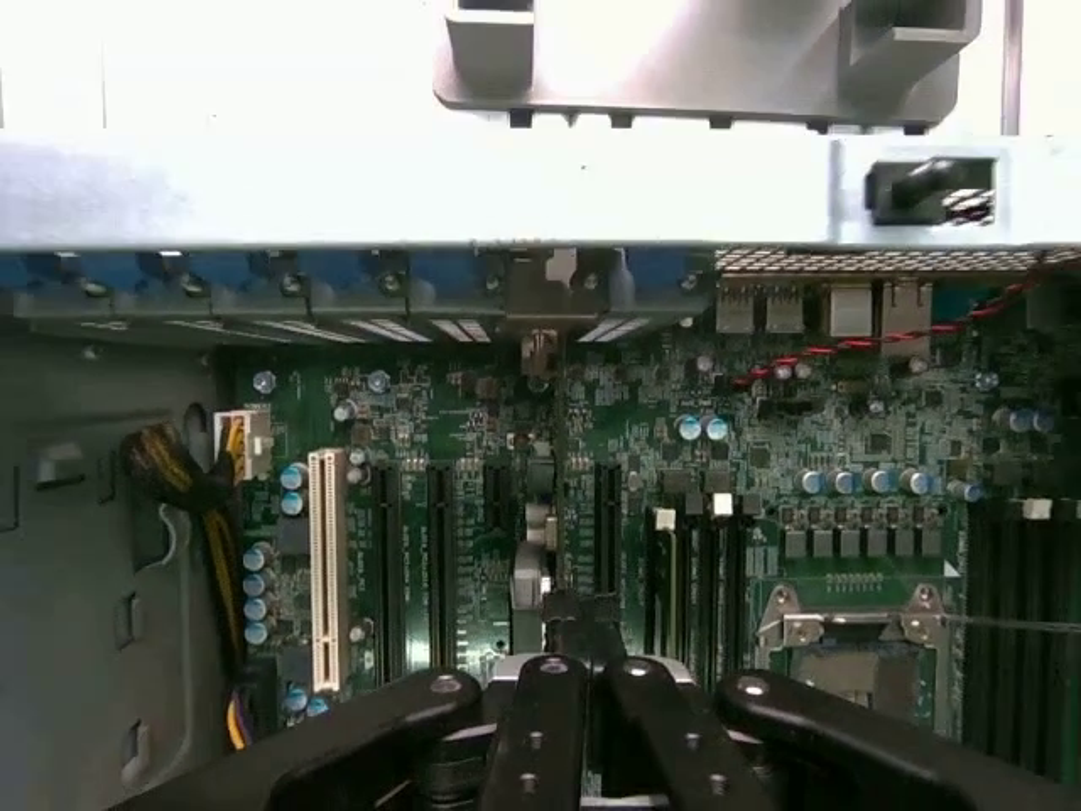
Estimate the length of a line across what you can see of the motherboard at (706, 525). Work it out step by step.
Actual span ≈ 27.5 cm
Edge pixels: (244, 523), (972, 527)
Span in the image = √((972 − 244)² + (527 − 523)²) = 728 px
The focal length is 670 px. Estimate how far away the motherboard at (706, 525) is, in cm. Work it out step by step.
Depth = focal length × actual span ÷ span in the image = 670 × 27.5 ÷ 728 = 25.3 cm
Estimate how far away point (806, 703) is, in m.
0.095
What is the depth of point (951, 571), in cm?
25.2
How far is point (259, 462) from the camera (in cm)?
23.0
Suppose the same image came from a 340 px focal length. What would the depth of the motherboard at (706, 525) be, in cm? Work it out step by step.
Depth = focal length × actual span ÷ span in the image = 340 × 27.5 ÷ 728 = 12.8 cm
